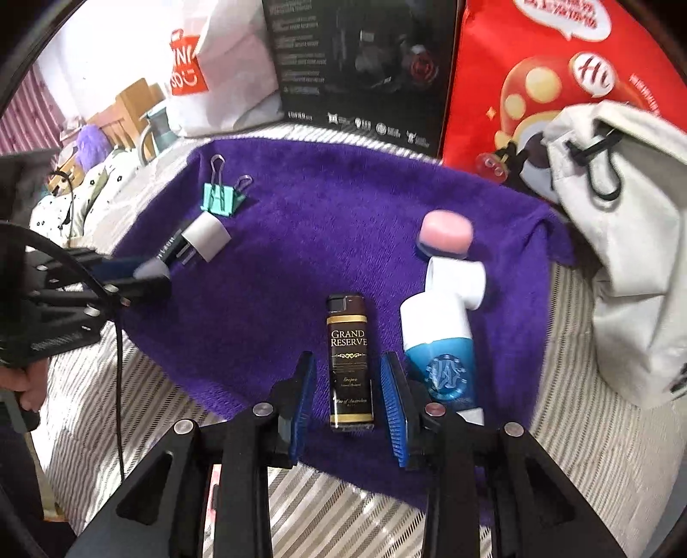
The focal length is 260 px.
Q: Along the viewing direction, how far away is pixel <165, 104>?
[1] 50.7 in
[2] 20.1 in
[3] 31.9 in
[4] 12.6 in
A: [4]
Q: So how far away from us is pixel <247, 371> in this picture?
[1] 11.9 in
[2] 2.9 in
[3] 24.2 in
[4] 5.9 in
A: [4]
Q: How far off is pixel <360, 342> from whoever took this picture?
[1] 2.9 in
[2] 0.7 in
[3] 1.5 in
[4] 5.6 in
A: [4]
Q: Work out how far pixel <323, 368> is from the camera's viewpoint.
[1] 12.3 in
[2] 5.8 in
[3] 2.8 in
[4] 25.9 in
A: [2]
